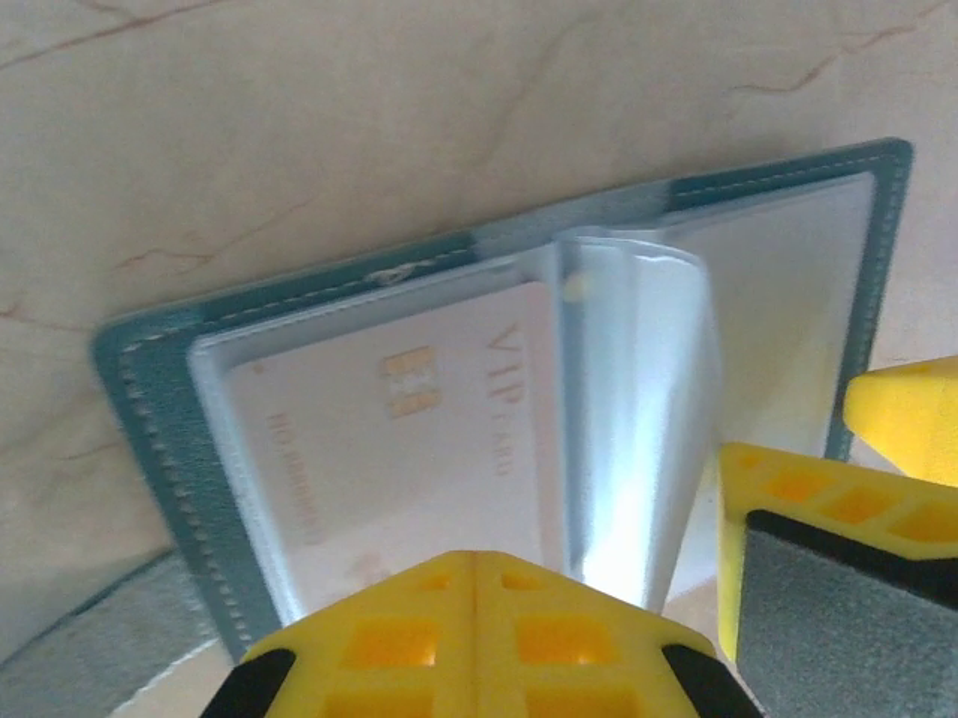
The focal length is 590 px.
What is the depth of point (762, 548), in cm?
9.0
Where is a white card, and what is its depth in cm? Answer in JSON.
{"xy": [400, 440], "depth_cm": 10.1}
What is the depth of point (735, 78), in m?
0.114
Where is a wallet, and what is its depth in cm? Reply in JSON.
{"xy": [524, 385], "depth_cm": 11.1}
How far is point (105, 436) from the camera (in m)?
0.085
